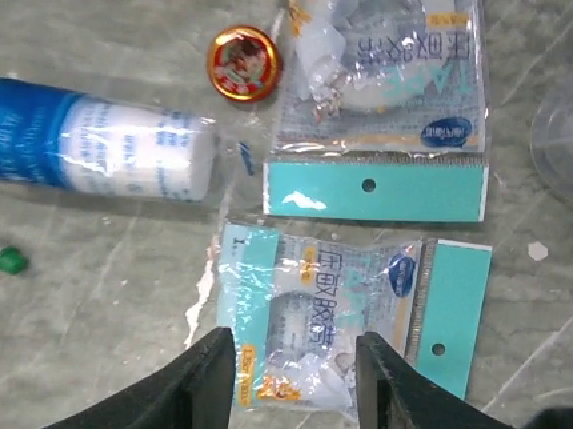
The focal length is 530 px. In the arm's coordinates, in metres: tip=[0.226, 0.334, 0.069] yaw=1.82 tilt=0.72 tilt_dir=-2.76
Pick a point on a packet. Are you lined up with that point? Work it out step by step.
Packet: pixel (297, 296)
Going straight down, the gripper lands at: (321, 304)
Error right in the picture ≈ -0.009 m
Error up in the picture ≈ 0.002 m
Picture right, in the arm's axes = (cos(yaw), sin(yaw)) = (cos(1.82), sin(1.82)) = (-0.247, 0.969)
Picture up, in the arm's axes = (-sin(yaw), cos(yaw)) = (-0.969, -0.247)
Move = error right × picture right + error up × picture up = -0.009 × (-0.247, 0.969) + 0.002 × (-0.969, -0.247) = (0.000, -0.009) m
Goal = tip + move = (0.226, 0.334) + (0.000, -0.009) = (0.226, 0.325) m
Distance to move = √(0.000² + (-0.009)²) = 0.009 m
Lined up (within 0.02 m)? 0.009 < 0.02, so yes
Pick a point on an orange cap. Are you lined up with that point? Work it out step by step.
Orange cap: pixel (244, 61)
Going straight down, the gripper lands at: (321, 304)
Error right in the picture ≈ -0.028 m
Error up in the picture ≈ 0.085 m
Picture right, in the arm's axes = (cos(yaw), sin(yaw)) = (cos(1.82), sin(1.82)) = (-0.247, 0.969)
Picture up, in the arm's axes = (-sin(yaw), cos(yaw)) = (-0.969, -0.247)
Move = error right × picture right + error up × picture up = -0.028 × (-0.247, 0.969) + 0.085 × (-0.969, -0.247) = (-0.075, -0.048) m
Goal = tip + move = (0.226, 0.334) + (-0.075, -0.048) = (0.151, 0.286) m
Distance to move = √((-0.075)² + (-0.048)²) = 0.089 m
Lined up (within 0.02 m)? 0.089 ≥ 0.02, so no
